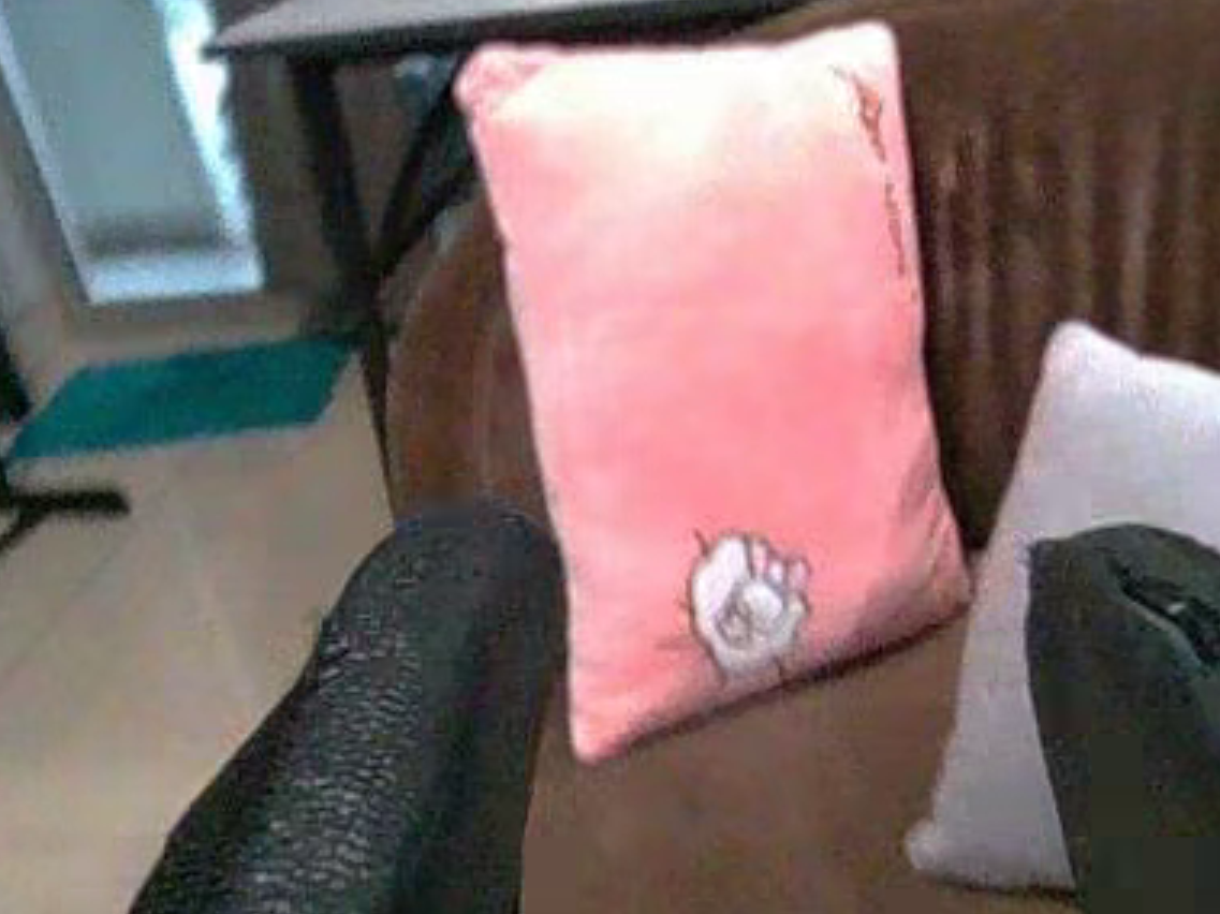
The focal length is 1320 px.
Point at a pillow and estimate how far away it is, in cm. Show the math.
Position in the image: (703, 210)
Endpoints: (673, 54), (784, 681)
Span in pixels = √((784 − 673)² + (681 − 54)²) = 637 px
Physical span ≈ 35.4 cm
Depth = focal length × physical span / span in pixels = 1320 × 35.4 / 637 = 73.4 cm
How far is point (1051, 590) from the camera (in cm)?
9.7
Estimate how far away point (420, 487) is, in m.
0.788
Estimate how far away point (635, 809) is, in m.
0.699
